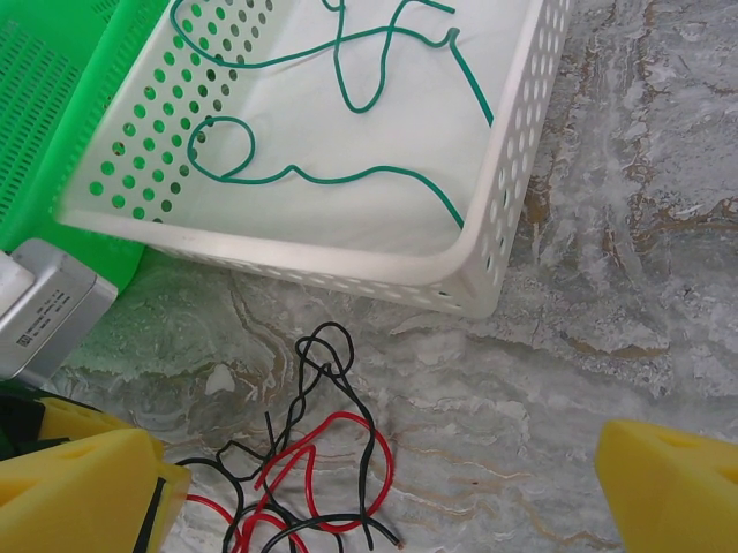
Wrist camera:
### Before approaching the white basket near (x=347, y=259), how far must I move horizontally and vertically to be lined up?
Left by 0.009m, up by 0.011m.

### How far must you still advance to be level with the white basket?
0.073m.

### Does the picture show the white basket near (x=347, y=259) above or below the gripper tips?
Above.

